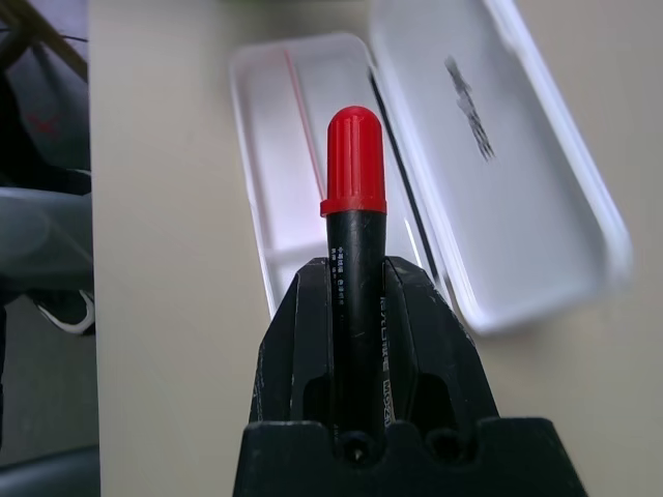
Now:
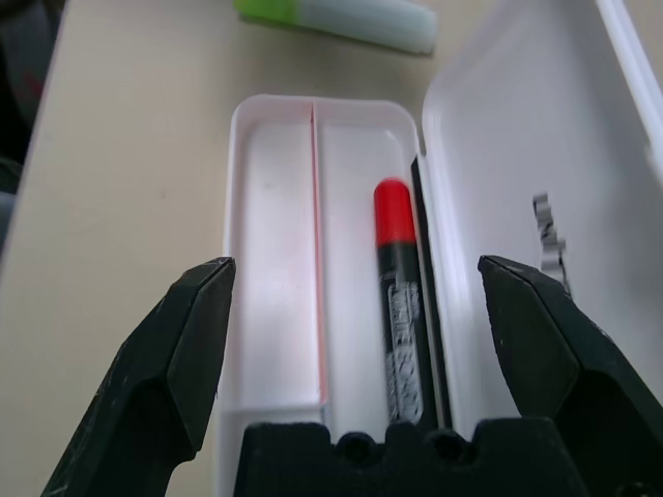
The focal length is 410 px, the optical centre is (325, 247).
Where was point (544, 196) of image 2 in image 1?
[449, 57]
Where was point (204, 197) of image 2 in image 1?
[222, 132]
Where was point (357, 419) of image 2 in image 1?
hidden
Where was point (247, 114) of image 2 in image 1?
[239, 68]
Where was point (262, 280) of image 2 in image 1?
[277, 177]
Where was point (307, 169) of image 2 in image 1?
[292, 97]
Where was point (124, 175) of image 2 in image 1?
[161, 130]
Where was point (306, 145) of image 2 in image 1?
[288, 81]
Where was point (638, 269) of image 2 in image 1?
[501, 77]
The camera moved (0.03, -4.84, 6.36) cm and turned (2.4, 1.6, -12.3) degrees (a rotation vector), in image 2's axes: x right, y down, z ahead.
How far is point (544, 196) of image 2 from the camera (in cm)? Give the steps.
In image 1: (449, 57)
Lens distortion: small
Without the rotation = (449, 57) rotated by (-2.4, -1.6, 12.3) degrees = (469, 107)
Parallax in y = 107 - 196 = -89 px
Pixels from centre = 107 - 247 = -140 px
Depth = (focal length × move down - pixels from centre × move ahead) / parallax = (410 × (-4.84) - (-140) × 6.36) / (-89) = (-1984.4 - (-890.4)) / (-89) = -1094 / (-89) = 12.3 cm
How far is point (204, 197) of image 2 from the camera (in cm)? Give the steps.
In image 1: (222, 132)
Lens distortion: small
Without the rotation = (222, 132) rotated by (-2.4, -1.6, 12.3) degrees = (236, 129)
Parallax in y = 129 - 197 = -68 px
Pixels from centre = 129 - 247 = -118 px
Depth = (focal length × move down - pixels from centre × move ahead) / parallax = (410 × (-4.84) - (-118) × 6.36) / (-68) = (-1984.4 - (-750.48)) / (-68) = -1233.92 / (-68) = 18.1 cm
